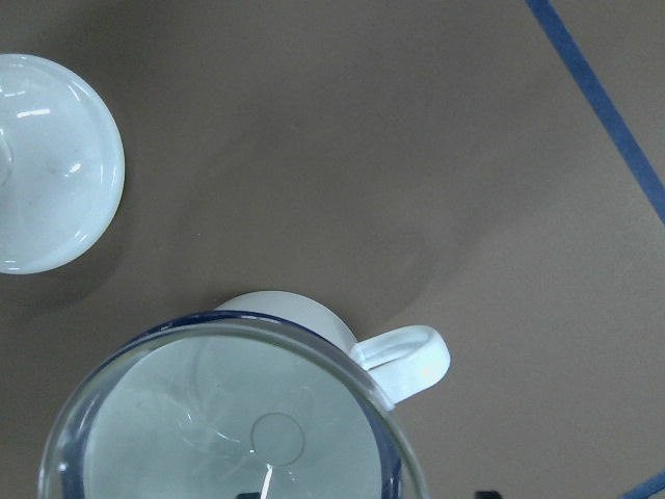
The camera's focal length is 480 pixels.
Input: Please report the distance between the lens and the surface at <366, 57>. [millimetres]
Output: 239 mm
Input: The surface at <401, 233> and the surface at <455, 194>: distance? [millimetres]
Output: 33 mm
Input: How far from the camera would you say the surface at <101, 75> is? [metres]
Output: 0.245 m
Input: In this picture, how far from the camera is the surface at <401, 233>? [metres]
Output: 0.243 m
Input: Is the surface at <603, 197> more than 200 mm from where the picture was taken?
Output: Yes
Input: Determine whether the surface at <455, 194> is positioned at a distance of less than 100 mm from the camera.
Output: No
